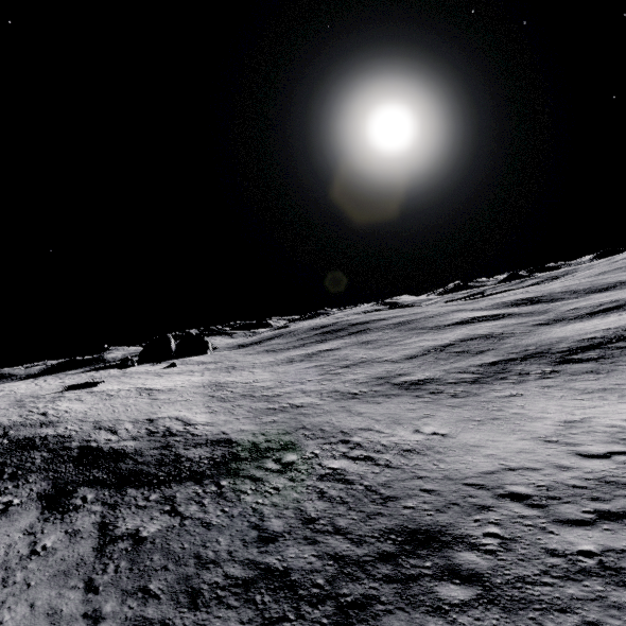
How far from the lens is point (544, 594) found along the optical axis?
350 inches

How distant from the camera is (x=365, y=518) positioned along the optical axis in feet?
46.3

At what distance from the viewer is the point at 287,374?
50445 millimetres

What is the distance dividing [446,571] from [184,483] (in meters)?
16.1

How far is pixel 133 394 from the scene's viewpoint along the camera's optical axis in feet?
143

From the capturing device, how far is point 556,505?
12.1 metres

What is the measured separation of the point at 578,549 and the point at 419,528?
5.00 meters

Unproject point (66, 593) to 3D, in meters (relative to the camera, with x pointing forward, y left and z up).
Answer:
(13.63, 9.98, -11.46)

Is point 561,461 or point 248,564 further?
point 561,461

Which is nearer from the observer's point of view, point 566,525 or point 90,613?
point 566,525

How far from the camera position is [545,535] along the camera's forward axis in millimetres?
10845

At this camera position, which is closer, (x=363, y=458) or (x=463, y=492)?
(x=463, y=492)

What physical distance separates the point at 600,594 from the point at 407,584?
16.6ft

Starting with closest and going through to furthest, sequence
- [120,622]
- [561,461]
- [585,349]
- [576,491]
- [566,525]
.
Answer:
[566,525]
[120,622]
[576,491]
[561,461]
[585,349]

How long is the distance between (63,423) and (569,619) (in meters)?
38.4

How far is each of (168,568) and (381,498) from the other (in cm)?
949

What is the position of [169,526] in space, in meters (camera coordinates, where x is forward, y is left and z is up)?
(16.67, 7.12, -10.72)

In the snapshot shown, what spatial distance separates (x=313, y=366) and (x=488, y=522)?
41484 mm

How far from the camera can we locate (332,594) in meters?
10.8

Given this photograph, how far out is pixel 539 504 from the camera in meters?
12.3

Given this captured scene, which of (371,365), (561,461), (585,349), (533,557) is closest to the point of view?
(533,557)

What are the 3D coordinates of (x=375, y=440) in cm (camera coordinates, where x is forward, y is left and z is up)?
(2145, -401, -836)

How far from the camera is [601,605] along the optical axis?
823 cm
